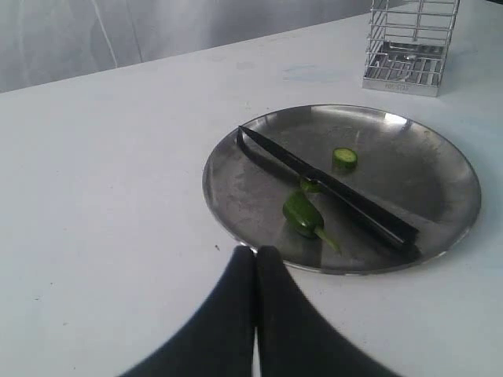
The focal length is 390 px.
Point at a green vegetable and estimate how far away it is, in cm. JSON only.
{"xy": [301, 214], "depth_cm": 32.6}
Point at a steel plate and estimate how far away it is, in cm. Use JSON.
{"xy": [411, 170], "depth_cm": 38.6}
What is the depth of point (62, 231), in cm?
34.8
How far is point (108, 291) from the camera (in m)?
0.29
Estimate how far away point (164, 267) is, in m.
0.31
